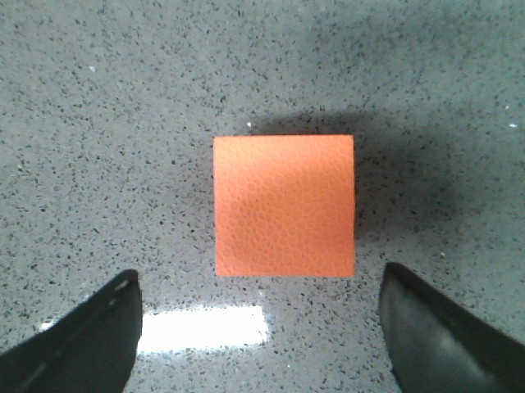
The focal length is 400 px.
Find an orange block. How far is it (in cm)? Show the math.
Position in the image: (285, 194)
Endpoints: (215, 205), (354, 205)
Span in the image = 354 − 215 = 139 px
True span ≈ 5.9 cm
Distance from the camera = focal length × true span ÷ span in the image = 400 × 5.9 ÷ 139 = 17.0 cm
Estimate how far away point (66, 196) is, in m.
0.238
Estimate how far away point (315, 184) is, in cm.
17.2
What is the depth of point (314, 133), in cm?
23.5
